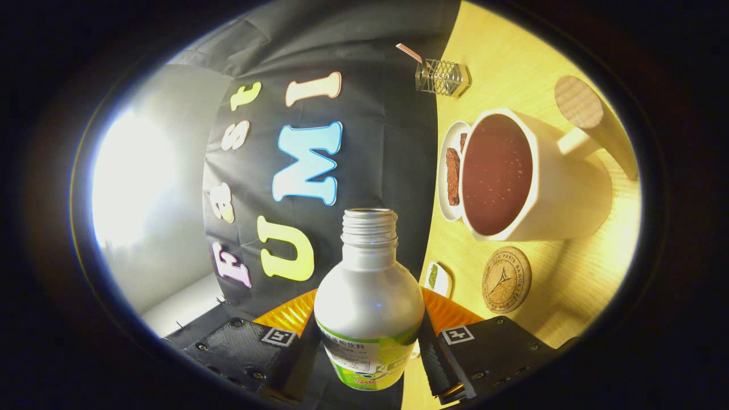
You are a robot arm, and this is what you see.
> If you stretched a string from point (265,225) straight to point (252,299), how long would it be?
Looks like 58 centimetres.
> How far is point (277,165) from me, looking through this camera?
Around 69 centimetres.
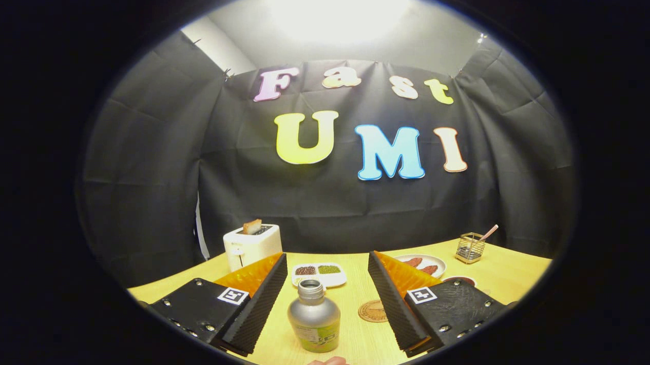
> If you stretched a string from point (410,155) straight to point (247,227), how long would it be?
Looks like 76 centimetres.
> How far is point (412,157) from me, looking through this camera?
Around 73 centimetres.
